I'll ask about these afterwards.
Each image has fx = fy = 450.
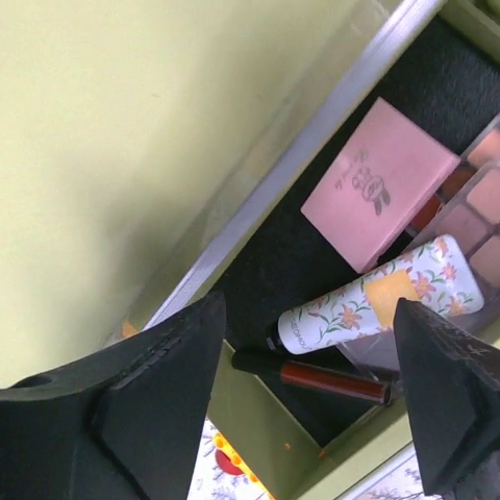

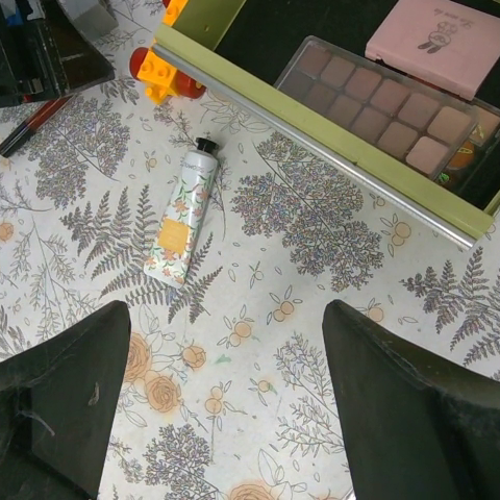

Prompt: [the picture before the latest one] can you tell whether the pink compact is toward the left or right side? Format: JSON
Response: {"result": "right"}

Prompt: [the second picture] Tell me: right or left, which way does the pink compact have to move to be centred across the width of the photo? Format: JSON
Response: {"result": "left"}

